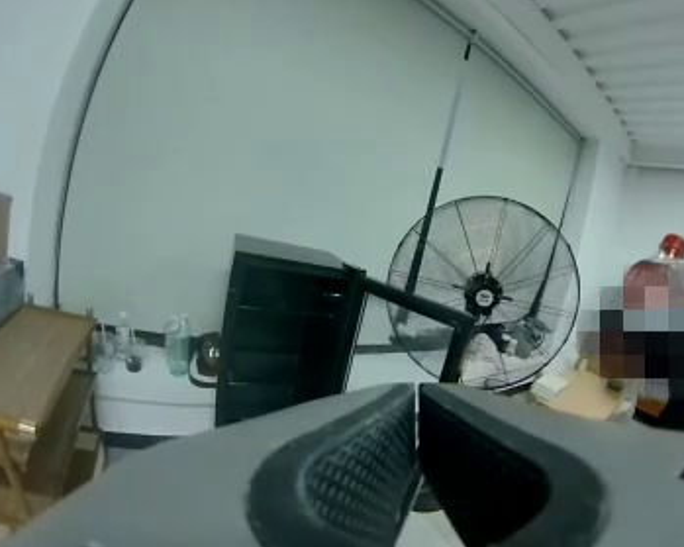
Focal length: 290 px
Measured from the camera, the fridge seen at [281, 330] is 1.218 meters away.
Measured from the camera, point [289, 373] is 1.268 meters away.
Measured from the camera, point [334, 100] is 1.311 meters away.
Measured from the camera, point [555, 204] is 2.188 meters away.
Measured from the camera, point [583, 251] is 2.226 meters away.
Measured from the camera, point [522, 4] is 1.183 meters away.
